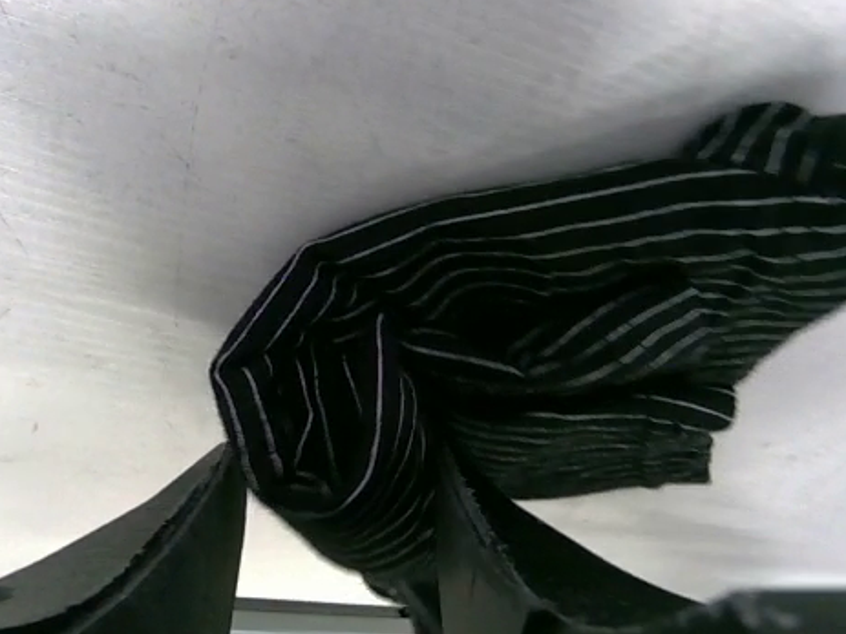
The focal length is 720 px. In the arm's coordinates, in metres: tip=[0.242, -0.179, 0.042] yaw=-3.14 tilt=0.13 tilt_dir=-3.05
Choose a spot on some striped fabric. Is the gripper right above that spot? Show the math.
Striped fabric: at (558, 331)
Where the gripper would land: (341, 454)
Error right in the image ≈ 0.046 m
Error up in the image ≈ 0.018 m
Image right, in the arm's axes = (cos(yaw), sin(yaw)) = (cos(-3.14), sin(-3.14)) = (-1.000, -0.002)
Image up, in the arm's axes = (-sin(yaw), cos(yaw)) = (0.002, -1.000)
Move = error right × image right + error up × image up = 0.046 × (-1.000, -0.002) + 0.018 × (0.002, -1.000) = (-0.046, -0.018) m
Goal = tip + move = (0.242, -0.179) + (-0.046, -0.018) = (0.196, -0.197) m
Distance to move = √((-0.046)² + (-0.018)²) = 0.049 m
Lined up (within 0.02 m)? 0.049 ≥ 0.02, so no
